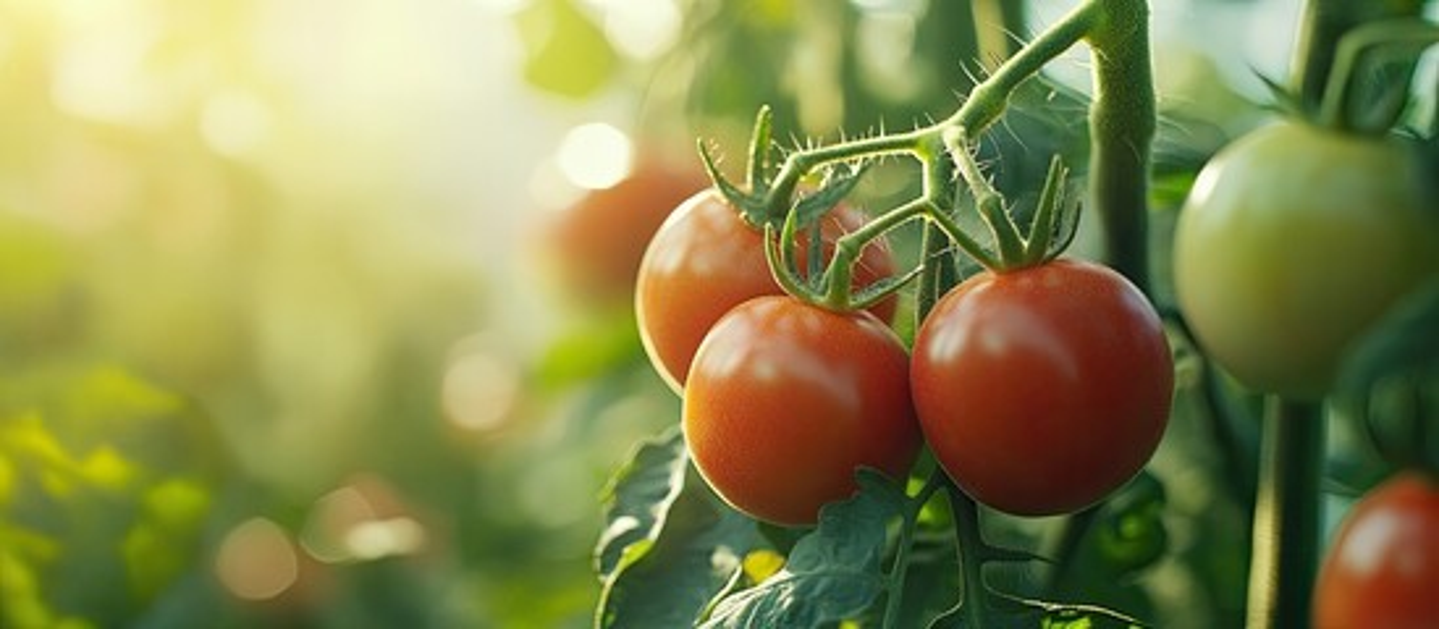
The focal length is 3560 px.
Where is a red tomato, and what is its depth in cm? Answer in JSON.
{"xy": [1041, 386], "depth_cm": 66.9}
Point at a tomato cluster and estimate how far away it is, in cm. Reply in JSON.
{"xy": [874, 402], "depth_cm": 68.9}
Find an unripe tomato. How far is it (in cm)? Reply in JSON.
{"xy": [1301, 250], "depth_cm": 69.5}
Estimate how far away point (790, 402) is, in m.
0.690
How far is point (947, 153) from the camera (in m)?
0.694
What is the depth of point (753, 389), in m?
0.691
